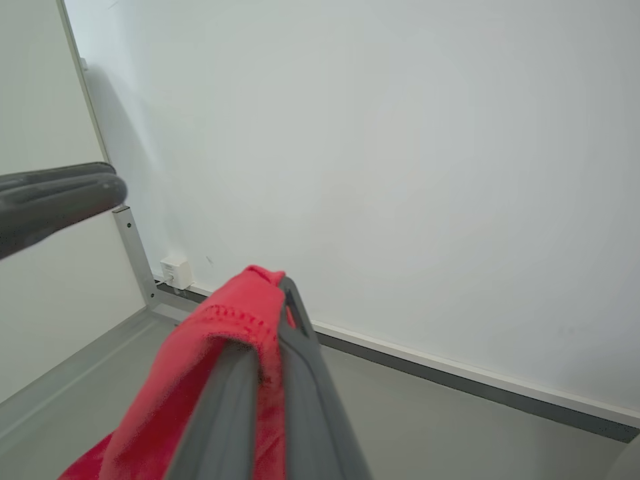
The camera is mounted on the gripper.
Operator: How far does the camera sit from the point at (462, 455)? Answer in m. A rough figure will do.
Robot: 0.57 metres.
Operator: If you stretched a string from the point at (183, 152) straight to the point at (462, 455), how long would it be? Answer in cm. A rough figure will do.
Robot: 91 centimetres.
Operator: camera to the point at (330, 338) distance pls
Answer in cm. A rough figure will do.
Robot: 83 centimetres.
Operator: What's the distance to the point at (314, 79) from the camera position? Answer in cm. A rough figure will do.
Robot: 60 centimetres.
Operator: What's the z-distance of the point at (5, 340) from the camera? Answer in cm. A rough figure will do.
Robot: 55 centimetres.
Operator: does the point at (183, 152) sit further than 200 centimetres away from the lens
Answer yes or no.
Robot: No.
